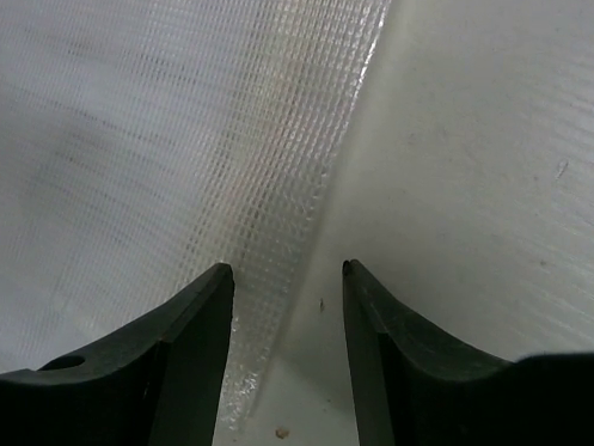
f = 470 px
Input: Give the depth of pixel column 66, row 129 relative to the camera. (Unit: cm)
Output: 21.3
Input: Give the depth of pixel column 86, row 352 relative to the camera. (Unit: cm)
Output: 8.2
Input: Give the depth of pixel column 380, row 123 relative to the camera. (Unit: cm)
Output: 14.8
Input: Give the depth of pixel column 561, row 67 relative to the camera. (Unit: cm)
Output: 12.5
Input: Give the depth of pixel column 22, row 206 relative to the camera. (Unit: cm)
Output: 22.6
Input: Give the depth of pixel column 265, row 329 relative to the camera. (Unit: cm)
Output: 16.5
